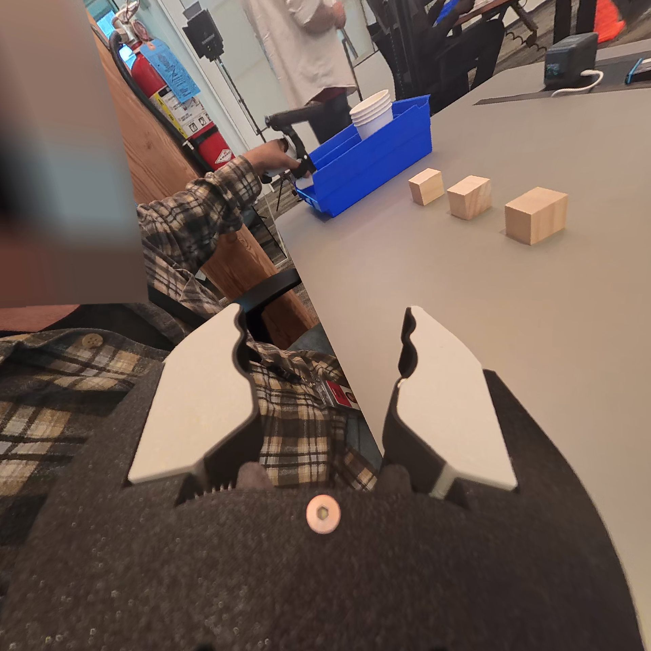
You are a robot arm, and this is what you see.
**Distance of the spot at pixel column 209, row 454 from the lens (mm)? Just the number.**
62

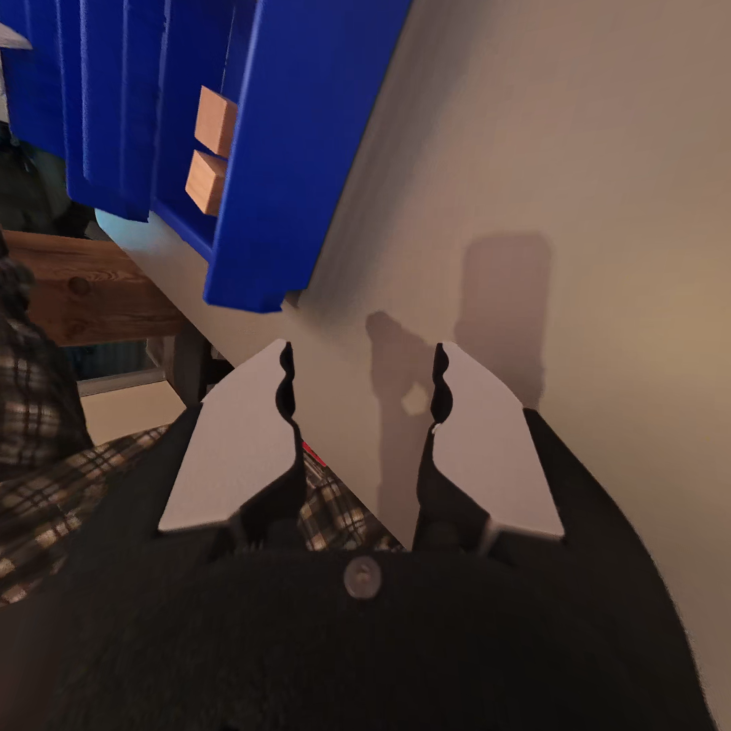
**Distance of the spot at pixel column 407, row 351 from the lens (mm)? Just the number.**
235

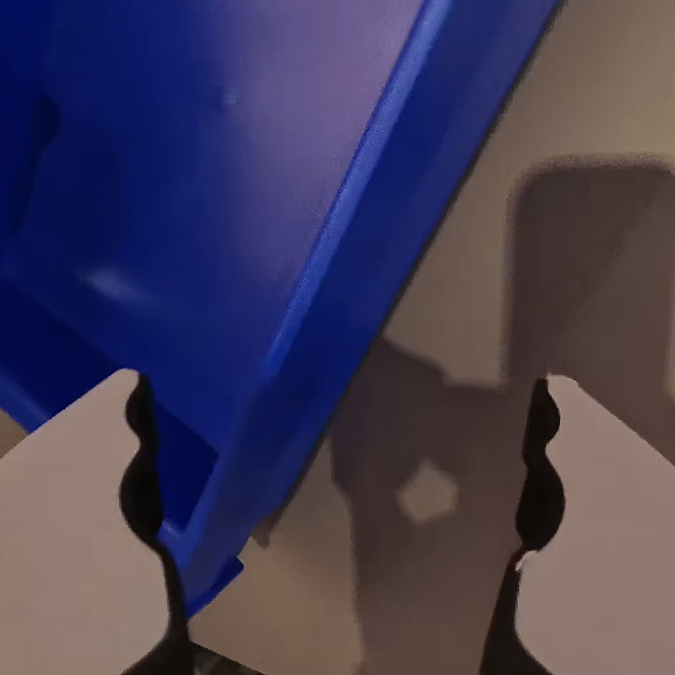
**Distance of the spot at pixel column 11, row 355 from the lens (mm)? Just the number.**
289

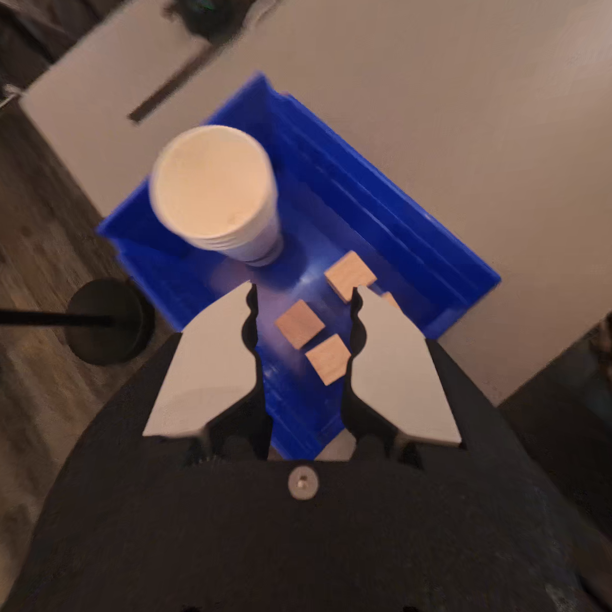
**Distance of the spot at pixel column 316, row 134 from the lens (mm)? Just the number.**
235

